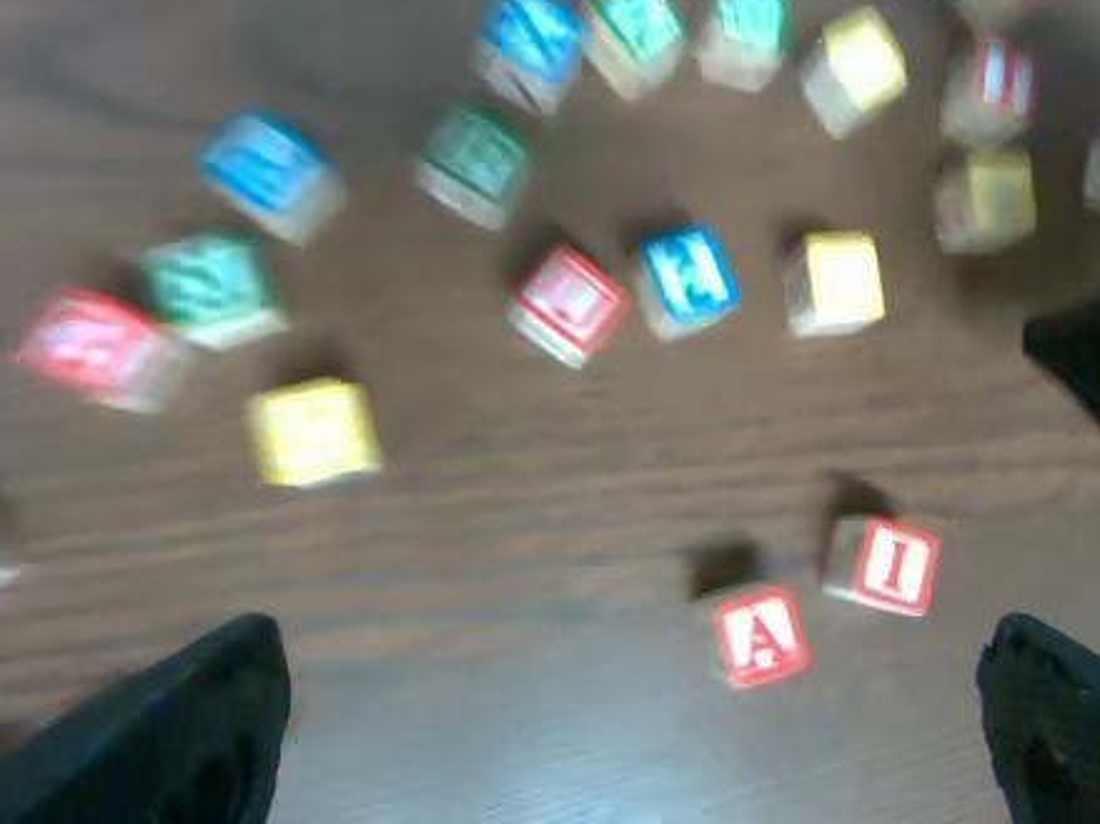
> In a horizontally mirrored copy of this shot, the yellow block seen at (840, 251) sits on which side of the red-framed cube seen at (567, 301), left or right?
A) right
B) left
B) left
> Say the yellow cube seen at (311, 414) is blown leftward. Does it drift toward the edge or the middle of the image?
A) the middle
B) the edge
B) the edge
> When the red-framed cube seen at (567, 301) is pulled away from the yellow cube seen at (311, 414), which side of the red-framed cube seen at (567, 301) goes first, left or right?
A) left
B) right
B) right
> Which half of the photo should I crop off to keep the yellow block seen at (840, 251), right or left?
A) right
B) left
B) left
